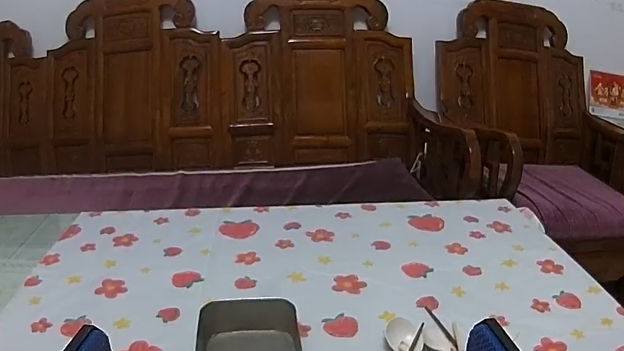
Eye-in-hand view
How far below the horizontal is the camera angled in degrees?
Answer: approx. 20°
